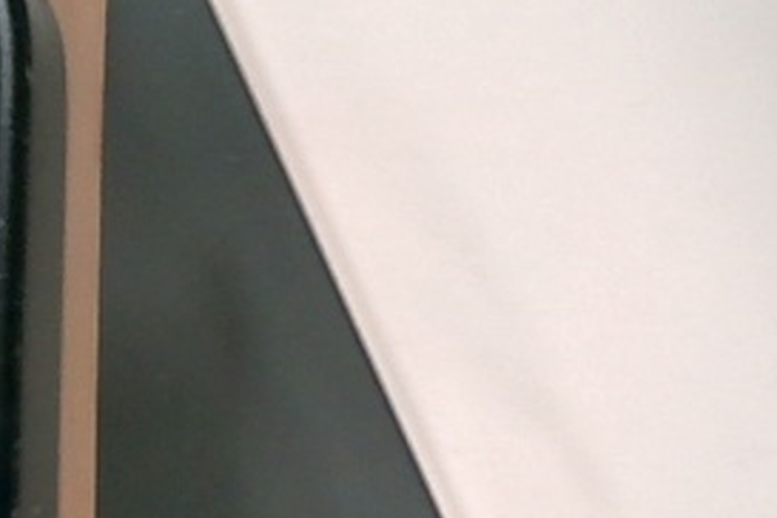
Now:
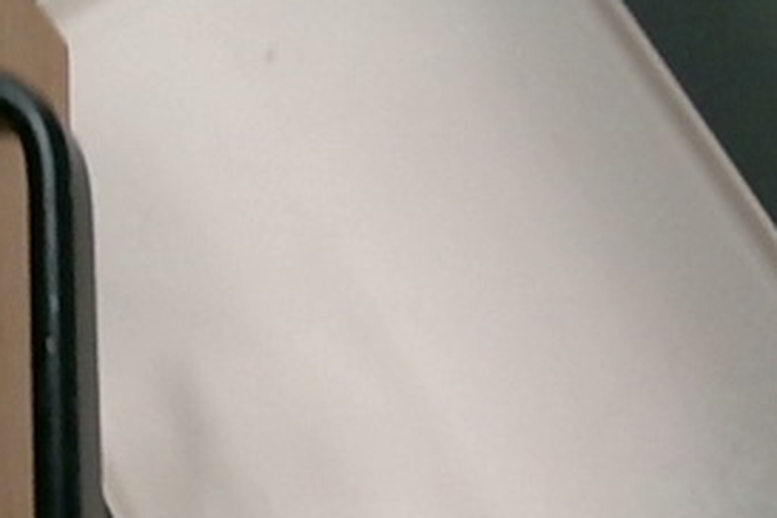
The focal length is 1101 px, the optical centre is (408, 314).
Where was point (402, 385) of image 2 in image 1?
[708, 280]
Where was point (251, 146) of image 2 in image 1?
out of view
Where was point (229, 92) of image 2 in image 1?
out of view
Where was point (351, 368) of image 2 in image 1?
[652, 257]
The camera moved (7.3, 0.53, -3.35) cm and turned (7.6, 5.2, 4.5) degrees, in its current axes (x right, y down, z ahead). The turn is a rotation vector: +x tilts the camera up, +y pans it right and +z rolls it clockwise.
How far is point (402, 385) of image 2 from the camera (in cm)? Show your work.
Match in image 1: (708, 280)
Lens distortion: small
Without the rotation = (708, 280) rotated by (-7.6, -5.2, -4.5) degrees = (606, 406)
Parallax in x = 606 − 402 = 204 px
Pixels from centre = 606 − 408 = 198 px
Depth = (focal length × move right − pixels from centre × move ahead) ÷ parallax = (1101 × 7.3 − 198 × (-3.35)) ÷ 204 = (8037.3 − (-663.3)) ÷ 204 = 8700.6 ÷ 204 = 42.6 cm
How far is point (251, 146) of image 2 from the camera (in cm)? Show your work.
Match in image 1: out of view, so can't triangulate
Depth by eye ≈ 45.0 cm
